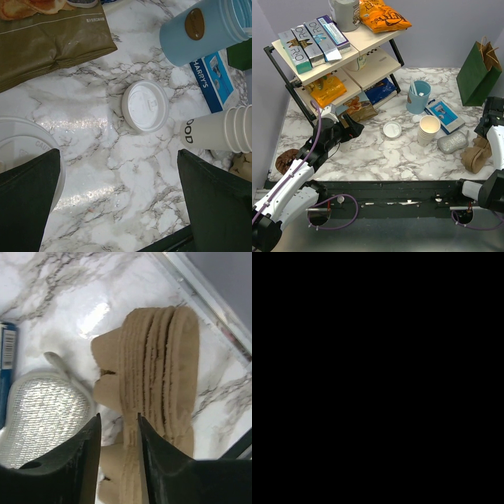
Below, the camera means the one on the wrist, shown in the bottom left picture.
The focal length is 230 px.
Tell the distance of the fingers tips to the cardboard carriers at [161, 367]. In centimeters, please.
4.6 centimeters.
